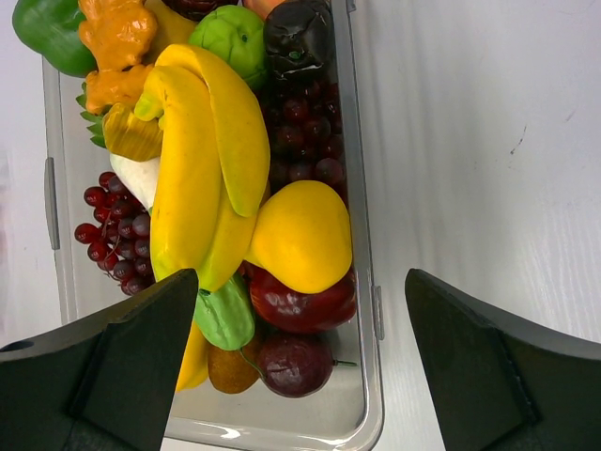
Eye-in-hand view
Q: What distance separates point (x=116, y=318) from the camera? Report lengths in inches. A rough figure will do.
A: 4 inches
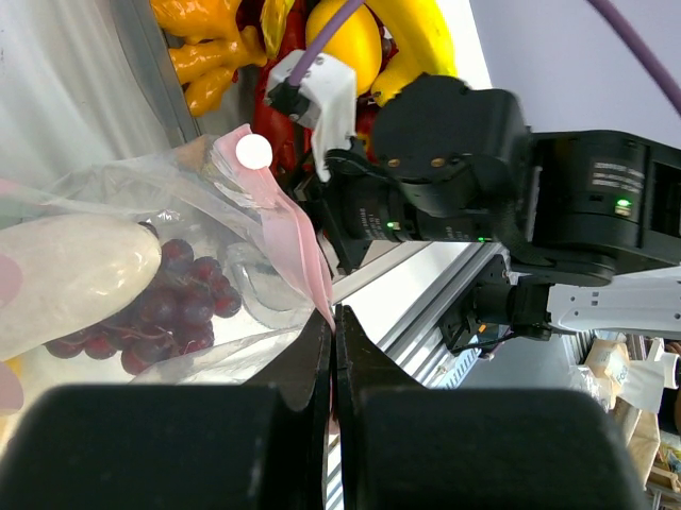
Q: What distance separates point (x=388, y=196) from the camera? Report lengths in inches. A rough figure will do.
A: 11 inches
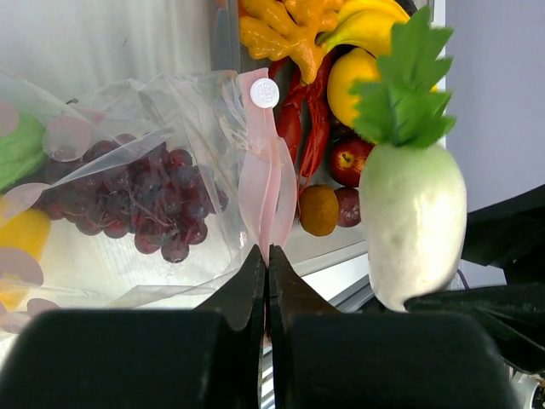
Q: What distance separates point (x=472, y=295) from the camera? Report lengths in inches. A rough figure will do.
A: 7 inches
